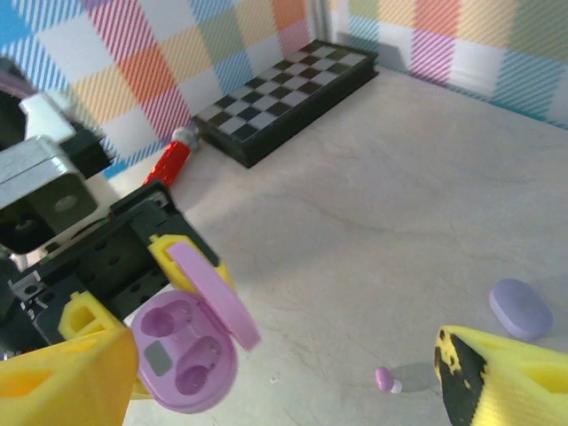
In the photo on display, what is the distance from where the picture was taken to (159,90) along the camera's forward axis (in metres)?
0.703

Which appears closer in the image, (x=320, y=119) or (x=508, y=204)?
(x=508, y=204)

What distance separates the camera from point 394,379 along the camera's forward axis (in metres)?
0.335

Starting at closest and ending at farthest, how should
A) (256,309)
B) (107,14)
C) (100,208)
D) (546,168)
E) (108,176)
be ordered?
1. (100,208)
2. (256,309)
3. (546,168)
4. (107,14)
5. (108,176)

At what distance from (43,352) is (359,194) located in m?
0.470

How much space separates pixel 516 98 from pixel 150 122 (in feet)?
2.218

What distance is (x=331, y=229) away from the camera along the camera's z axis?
48.1 centimetres

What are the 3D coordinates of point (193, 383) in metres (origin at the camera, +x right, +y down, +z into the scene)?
(-0.036, 0.071, 0.145)

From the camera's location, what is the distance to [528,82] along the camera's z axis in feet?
1.755

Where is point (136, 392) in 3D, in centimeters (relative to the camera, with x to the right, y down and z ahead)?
(-6.5, 8.1, 15.6)

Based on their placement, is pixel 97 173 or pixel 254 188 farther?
pixel 254 188

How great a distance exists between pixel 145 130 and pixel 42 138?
63.2cm

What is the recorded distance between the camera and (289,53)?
836mm

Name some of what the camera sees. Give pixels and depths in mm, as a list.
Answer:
- closed lilac case [521, 308]: 334 mm

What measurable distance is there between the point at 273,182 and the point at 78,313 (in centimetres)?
42.3

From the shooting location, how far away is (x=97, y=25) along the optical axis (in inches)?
23.14

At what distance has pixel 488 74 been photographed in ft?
1.897

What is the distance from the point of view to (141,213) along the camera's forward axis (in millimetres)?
197
